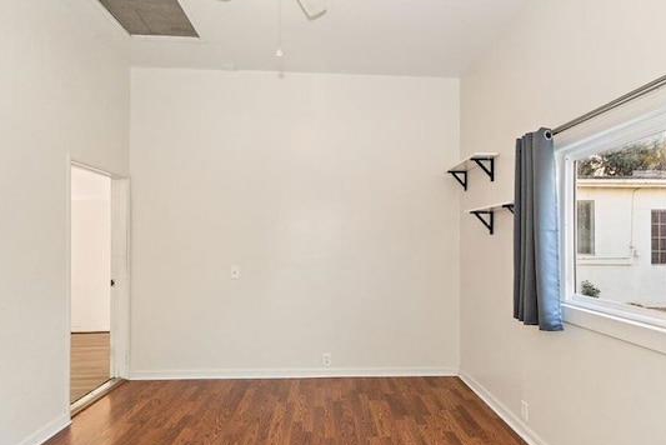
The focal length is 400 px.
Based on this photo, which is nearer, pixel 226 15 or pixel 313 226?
pixel 226 15

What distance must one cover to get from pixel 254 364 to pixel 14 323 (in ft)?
6.71

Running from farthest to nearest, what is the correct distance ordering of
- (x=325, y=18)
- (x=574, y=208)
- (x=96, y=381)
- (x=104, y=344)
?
1. (x=104, y=344)
2. (x=96, y=381)
3. (x=325, y=18)
4. (x=574, y=208)

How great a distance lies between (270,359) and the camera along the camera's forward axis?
4028 millimetres

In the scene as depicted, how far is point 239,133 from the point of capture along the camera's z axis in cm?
416

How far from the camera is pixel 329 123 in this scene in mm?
4179

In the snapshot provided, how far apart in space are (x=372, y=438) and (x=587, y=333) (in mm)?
1550

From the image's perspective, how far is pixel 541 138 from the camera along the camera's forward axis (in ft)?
7.74

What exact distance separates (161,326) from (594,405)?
365 centimetres

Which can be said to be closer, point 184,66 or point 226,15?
point 226,15

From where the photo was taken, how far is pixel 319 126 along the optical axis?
4174mm

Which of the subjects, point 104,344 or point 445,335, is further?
point 104,344

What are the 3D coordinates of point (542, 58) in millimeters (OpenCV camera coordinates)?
(1362, -1061, 2594)

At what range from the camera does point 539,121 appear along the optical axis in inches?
104

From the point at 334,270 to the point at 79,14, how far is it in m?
2.96

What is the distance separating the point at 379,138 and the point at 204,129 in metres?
1.77

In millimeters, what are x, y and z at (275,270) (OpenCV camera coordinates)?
(-574, 490, 4086)

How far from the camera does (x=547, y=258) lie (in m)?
2.30

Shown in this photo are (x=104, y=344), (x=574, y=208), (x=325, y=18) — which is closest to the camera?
(x=574, y=208)

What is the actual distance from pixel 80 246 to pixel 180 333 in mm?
3264

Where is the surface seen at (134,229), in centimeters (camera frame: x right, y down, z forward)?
(-195, 7, 407)

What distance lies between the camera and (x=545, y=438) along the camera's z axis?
2428 mm

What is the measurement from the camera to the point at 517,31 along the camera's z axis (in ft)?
9.72
